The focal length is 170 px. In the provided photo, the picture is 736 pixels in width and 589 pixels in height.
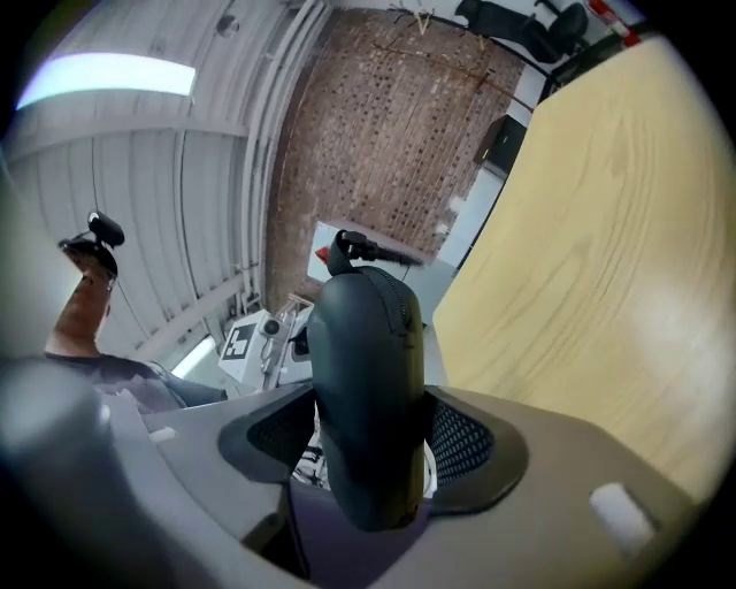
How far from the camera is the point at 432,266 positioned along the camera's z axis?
4.711ft

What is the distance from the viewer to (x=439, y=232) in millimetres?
1747

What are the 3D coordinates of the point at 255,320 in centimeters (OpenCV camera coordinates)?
(-13.5, 2.8, 18.9)

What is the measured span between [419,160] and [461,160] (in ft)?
1.403

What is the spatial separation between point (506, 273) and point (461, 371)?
0.552 feet

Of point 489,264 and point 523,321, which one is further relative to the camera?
point 489,264

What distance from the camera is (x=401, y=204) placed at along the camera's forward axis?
1678 mm

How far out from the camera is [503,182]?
1298mm

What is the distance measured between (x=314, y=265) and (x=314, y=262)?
0.074ft

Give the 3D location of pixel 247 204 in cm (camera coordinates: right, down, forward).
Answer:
(-132.1, -102.6, 155.9)

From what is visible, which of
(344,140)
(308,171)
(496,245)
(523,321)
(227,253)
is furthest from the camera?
(227,253)

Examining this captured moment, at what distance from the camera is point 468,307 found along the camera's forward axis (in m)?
0.300

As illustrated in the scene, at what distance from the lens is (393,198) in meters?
1.665

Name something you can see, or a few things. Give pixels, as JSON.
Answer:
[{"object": "black glasses case", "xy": [369, 379]}]

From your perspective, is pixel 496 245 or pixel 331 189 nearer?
pixel 496 245

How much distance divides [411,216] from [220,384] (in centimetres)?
414.0

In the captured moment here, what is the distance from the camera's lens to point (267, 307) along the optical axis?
9.314 ft

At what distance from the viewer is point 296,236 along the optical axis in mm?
2081
